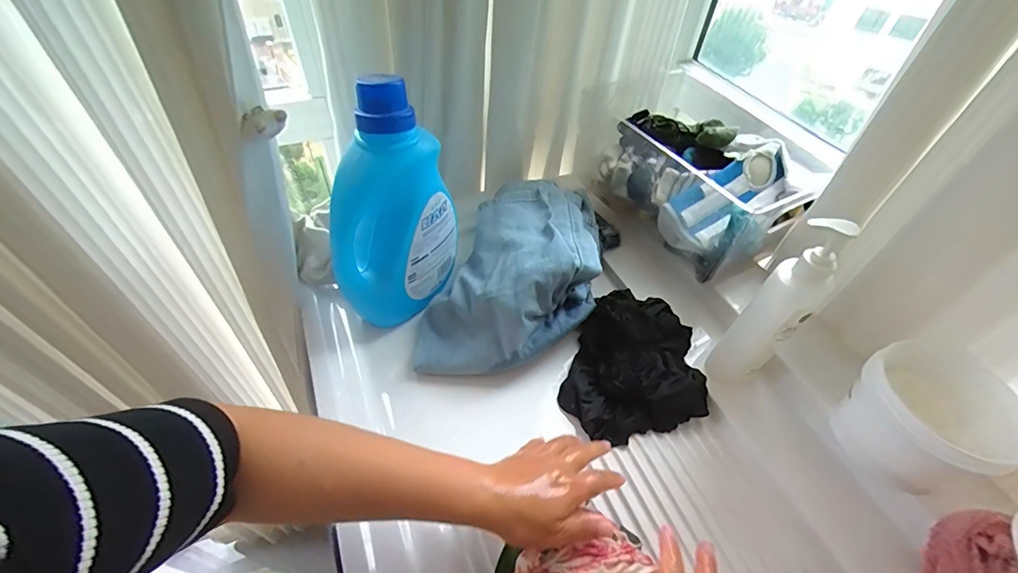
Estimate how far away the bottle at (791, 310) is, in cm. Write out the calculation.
Edges: (846, 219), (727, 382)
Real size ≈ 21.7 cm
Size in the image = √((846 - 727)² + (382 - 219)²) = 202 px
Focal length ≈ 450 px
Depth = focal length · real size / size in the image = 450 · 21.7 / 202 = 48.3 cm
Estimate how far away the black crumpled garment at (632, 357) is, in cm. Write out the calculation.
Edges: (626, 288), (626, 445)
Real size ≈ 19.3 cm
Size in the image = 445 - 288 = 157 px
Depth = focal length · real size / size in the image = 450 · 19.3 / 157 = 55.3 cm
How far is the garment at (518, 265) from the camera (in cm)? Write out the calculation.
Edges: (554, 182), (451, 375)
Real size ≈ 30.0 cm
Size in the image = √((554 - 451)² + (375 - 182)²) = 219 px
Depth = focal length · real size / size in the image = 450 · 30.0 / 219 = 61.6 cm
